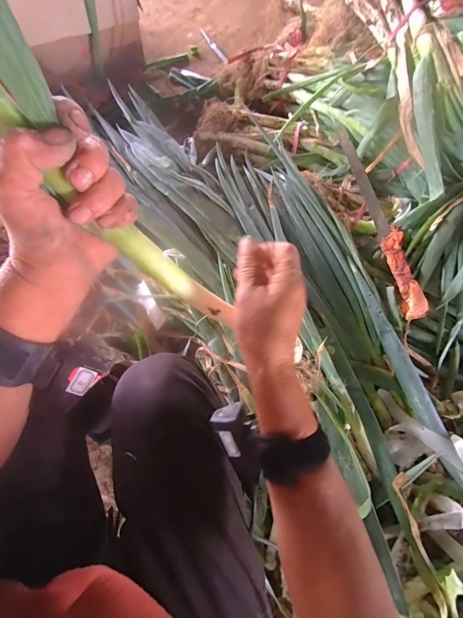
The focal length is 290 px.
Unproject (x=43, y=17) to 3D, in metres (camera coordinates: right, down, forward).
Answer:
(-0.525, -0.812, 0.817)

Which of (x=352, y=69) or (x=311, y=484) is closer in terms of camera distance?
(x=311, y=484)

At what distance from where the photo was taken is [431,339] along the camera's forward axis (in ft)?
2.296

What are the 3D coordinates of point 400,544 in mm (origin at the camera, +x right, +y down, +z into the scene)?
(316, 441, 549)

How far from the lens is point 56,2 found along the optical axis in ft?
2.661

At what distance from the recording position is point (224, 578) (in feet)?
0.843

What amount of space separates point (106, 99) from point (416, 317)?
1155 millimetres

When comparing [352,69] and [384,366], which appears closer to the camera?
[384,366]

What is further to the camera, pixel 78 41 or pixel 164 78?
pixel 164 78

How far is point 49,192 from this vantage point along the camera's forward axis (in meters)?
0.187

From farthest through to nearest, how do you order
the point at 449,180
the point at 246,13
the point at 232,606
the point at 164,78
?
the point at 246,13 → the point at 164,78 → the point at 449,180 → the point at 232,606

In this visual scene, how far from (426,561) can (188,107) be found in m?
1.344

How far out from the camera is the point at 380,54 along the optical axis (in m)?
0.701

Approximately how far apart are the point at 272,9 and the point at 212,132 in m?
0.638

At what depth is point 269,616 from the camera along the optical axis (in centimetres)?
29.6

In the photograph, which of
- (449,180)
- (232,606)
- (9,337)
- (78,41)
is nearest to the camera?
(9,337)

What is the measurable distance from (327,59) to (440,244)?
609 millimetres

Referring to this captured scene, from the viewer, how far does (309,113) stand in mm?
855

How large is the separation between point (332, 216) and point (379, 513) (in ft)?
2.104

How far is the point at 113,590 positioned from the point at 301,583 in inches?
5.52

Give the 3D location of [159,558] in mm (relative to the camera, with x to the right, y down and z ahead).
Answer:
(-66, 231, 271)

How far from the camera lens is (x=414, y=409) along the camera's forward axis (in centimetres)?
61.2

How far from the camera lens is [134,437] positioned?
0.290m
